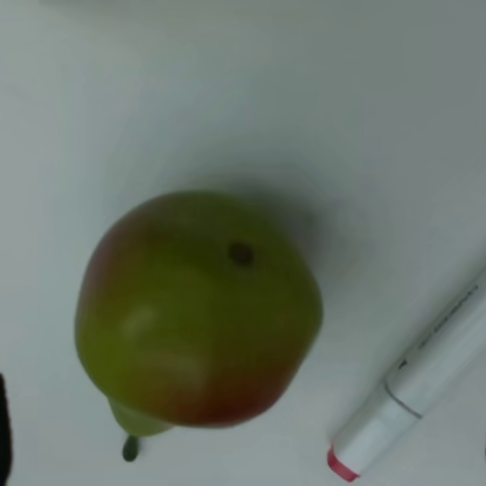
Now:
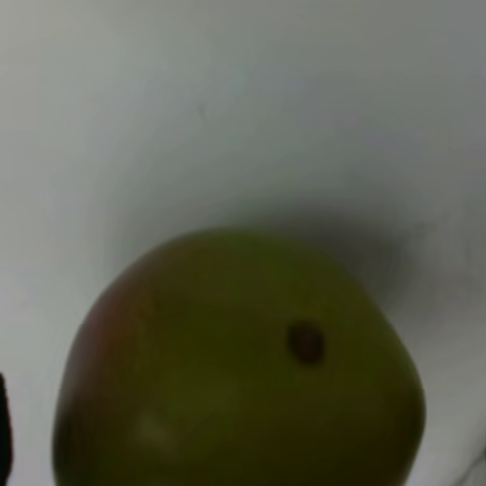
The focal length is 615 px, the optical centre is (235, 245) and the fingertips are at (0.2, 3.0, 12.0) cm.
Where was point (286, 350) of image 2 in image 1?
[227, 257]
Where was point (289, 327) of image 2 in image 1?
[230, 244]
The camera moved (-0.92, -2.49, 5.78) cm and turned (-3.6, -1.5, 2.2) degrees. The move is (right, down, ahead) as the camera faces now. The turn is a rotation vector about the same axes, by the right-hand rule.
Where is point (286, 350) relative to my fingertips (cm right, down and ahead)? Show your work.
Same point in image 1: (227, 257)
Lens distortion: small
Corrected for the turn = (227, 257) rotated by (3.6, 1.5, -2.2) degrees = (243, 218)
Shift in y = 218 - 350 = -132 px
Pixels from centre = 218 - 245 = -27 px
Depth = (focal length * move down - pixels from centre * move ahead) / shift = (615 * (-2.49) - (-27) * 5.78) / (-132) = (-1531.35 - (-156.06)) / (-132) = -1375.29 / (-132) = 10.4 cm
Right of the camera = (x - centre x) * depth / focal length = (286 - 235) * 10.4 / 615 = 0.9 cm
Down from the camera = (y - centre y) * depth / focal length = (350 - 245) * 10.4 / 615 = 1.8 cm
From the fingertips = (right, down, depth) - fingertips = (0.9, 1.8, 10.4) - (0.2, 3.0, 12.0) = (0.7, -1.2, -1.6) cm
If I closed now, would that point be between the fingertips? maybe
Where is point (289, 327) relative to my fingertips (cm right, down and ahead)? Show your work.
Same point in image 1: (230, 244)
Lens distortion: small
Corrected for the turn = (230, 244) rotated by (3.6, 1.5, -2.2) degrees = (245, 205)
Shift in y = 205 - 327 = -122 px
Pixels from centre = 205 - 245 = -40 px
Depth = (focal length * move down - pixels from centre * move ahead) / shift = (615 * (-2.49) - (-40) * 5.78) / (-122) = (-1531.35 - (-231.2)) / (-122) = -1300.15 / (-122) = 10.7 cm
Right of the camera = (x - centre x) * depth / focal length = (289 - 235) * 10.7 / 615 = 0.9 cm
Down from the camera = (y - centre y) * depth / focal length = (327 - 245) * 10.7 / 615 = 1.4 cm
From the fingertips = (right, down, depth) - fingertips = (0.9, 1.4, 10.7) - (0.2, 3.0, 12.0) = (0.7, -1.6, -1.3) cm
If I closed now, would that point be between the fingertips? no
